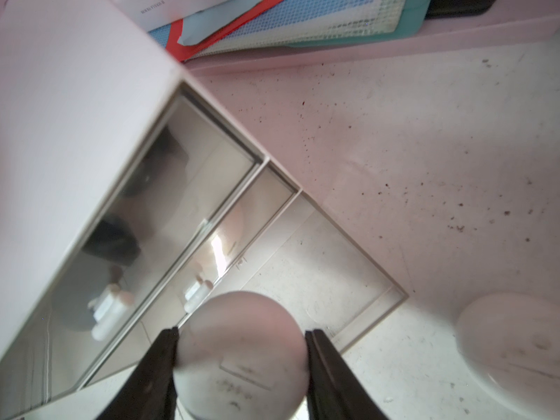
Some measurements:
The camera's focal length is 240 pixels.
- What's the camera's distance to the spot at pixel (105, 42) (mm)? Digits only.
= 65
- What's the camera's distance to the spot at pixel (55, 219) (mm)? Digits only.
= 68
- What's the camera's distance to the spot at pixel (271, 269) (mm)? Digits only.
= 189
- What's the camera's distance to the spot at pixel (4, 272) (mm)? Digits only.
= 74
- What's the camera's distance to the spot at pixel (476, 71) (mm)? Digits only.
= 163
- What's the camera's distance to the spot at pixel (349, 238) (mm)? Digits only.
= 173
